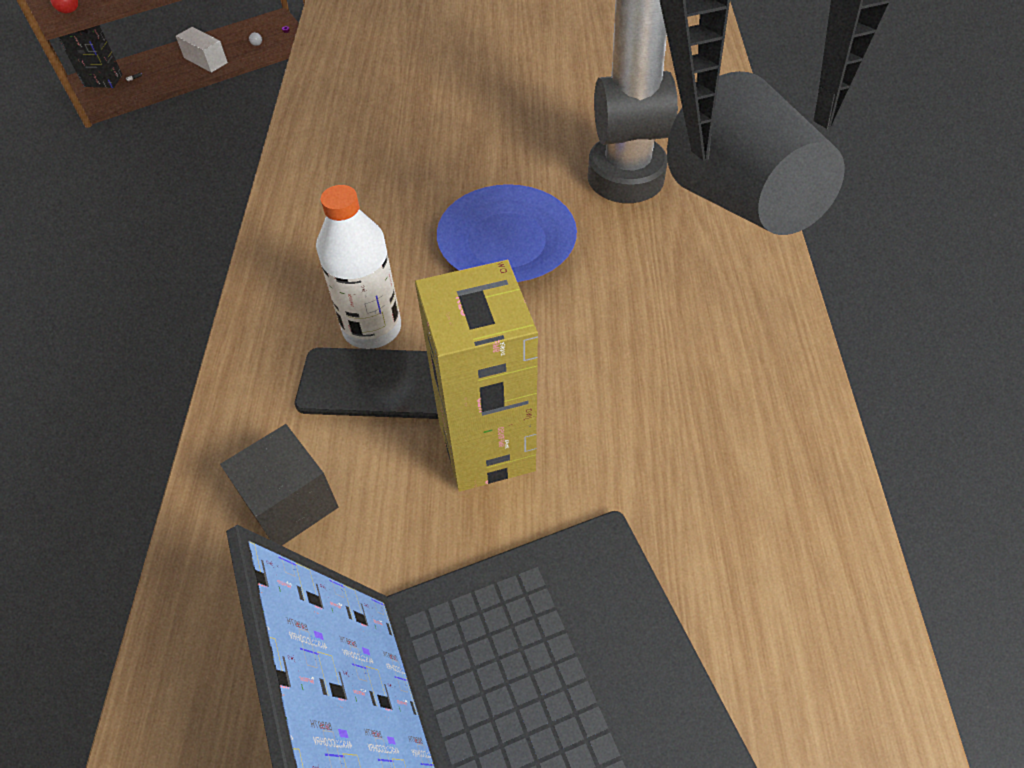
Can the hand, opened 100mm, get around the bottle? Answer in JSON. -> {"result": true}
open gripper how much for the cube at (281, 485)? Report lengths in millimeters. Answer in JSON. -> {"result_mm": 60}
Compute the depth of the box at (482, 371) in camera coordinates. Report lengths in millimeters. Answer in JSON. -> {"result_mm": 550}
